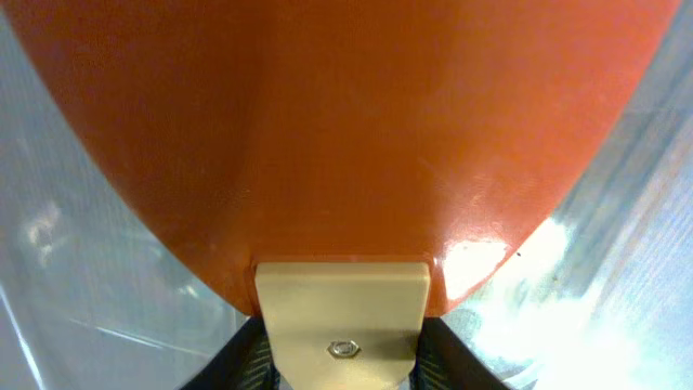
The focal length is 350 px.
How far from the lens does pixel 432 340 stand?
71mm

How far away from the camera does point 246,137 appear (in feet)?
0.19

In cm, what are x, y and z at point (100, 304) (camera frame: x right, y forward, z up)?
(-13.4, 18.7, -5.9)

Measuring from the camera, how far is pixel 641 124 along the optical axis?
0.401 ft

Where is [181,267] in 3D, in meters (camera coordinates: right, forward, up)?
(-0.081, 0.169, -0.034)

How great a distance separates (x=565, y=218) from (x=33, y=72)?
0.22 metres

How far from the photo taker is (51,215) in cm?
16.4

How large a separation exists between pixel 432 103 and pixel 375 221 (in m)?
0.02

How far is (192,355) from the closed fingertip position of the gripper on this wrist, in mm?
147

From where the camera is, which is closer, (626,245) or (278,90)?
(278,90)

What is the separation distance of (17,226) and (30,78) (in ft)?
0.26

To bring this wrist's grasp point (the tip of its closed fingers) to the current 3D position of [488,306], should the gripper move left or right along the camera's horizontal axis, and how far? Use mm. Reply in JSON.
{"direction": "right", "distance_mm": 67}

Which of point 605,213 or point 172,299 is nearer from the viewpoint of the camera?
point 605,213

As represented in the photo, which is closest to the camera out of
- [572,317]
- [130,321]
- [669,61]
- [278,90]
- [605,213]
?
[278,90]

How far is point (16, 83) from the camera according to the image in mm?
137

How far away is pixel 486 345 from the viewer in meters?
0.17

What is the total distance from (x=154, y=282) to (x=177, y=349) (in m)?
0.05

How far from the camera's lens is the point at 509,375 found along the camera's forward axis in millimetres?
182

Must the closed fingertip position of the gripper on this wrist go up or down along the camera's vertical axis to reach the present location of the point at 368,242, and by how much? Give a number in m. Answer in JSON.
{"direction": "up", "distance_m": 0.025}

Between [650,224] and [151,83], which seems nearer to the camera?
[151,83]

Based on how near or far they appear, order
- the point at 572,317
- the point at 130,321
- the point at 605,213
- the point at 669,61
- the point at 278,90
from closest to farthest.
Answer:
the point at 278,90
the point at 669,61
the point at 605,213
the point at 572,317
the point at 130,321

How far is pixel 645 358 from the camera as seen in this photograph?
0.17 meters

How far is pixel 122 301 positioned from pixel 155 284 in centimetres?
2.7

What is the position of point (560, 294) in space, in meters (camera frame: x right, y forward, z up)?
(0.095, 0.157, -0.044)

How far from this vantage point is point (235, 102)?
0.178ft

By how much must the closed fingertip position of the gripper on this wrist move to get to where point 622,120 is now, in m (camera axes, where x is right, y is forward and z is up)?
(0.097, 0.027, 0.060)

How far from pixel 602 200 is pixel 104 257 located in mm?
224
